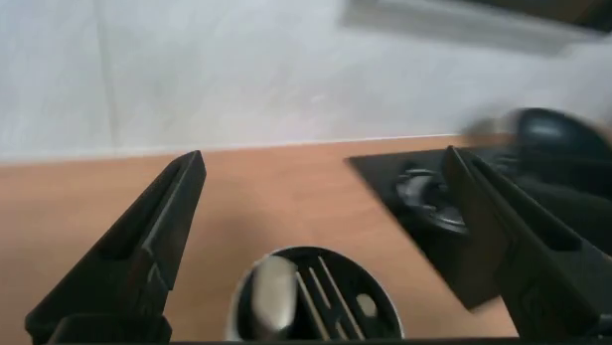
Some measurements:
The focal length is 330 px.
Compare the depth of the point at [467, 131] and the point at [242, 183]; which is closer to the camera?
the point at [242, 183]
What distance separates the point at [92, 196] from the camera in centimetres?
53 centimetres
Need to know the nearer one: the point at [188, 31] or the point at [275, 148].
the point at [188, 31]
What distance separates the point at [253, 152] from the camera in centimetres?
76 centimetres
